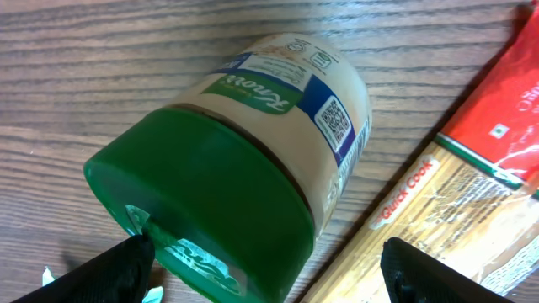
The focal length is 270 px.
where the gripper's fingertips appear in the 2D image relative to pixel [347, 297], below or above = above
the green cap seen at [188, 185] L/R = left
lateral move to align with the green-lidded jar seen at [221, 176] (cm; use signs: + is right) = -1
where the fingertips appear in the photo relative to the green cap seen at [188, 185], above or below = below
